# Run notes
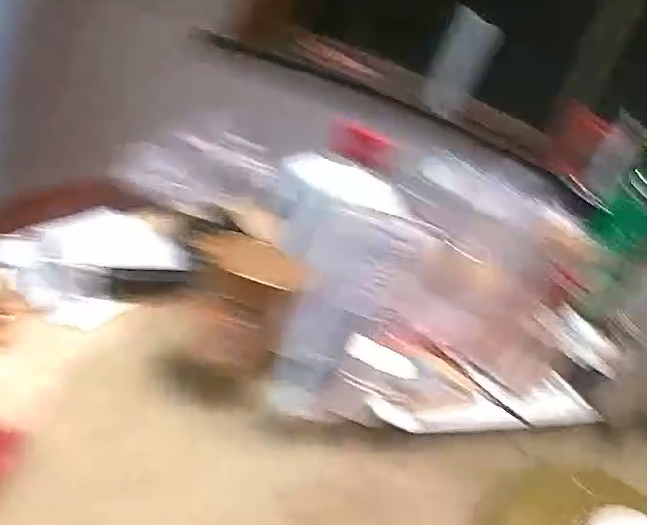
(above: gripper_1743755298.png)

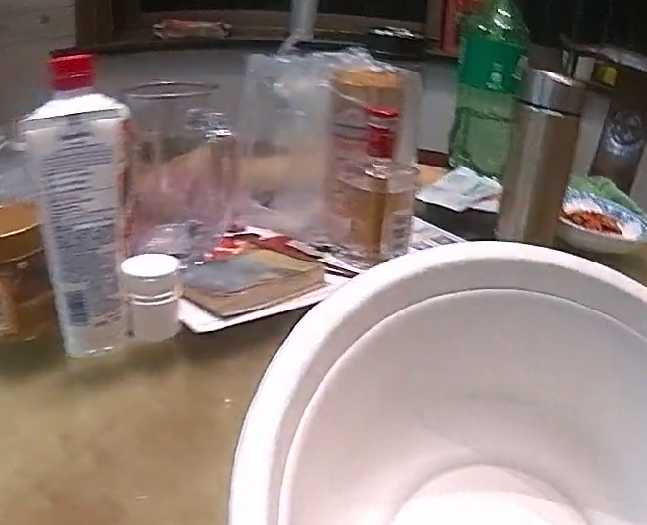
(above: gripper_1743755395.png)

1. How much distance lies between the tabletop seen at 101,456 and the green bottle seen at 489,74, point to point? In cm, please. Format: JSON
{"result_cm": 73.7}
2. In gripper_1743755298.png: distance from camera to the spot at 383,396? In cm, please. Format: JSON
{"result_cm": 42.5}
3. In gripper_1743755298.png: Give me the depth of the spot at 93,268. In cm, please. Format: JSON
{"result_cm": 49.7}
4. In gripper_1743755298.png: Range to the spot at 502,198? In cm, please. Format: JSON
{"result_cm": 56.6}
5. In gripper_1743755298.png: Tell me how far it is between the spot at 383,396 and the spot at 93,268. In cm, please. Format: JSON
{"result_cm": 26.9}
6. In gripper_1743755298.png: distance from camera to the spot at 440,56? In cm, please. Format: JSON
{"result_cm": 160.4}
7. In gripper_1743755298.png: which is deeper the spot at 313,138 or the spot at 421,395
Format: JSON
{"result": "spot at 313,138"}
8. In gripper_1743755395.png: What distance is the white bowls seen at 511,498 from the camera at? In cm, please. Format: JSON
{"result_cm": 15.7}
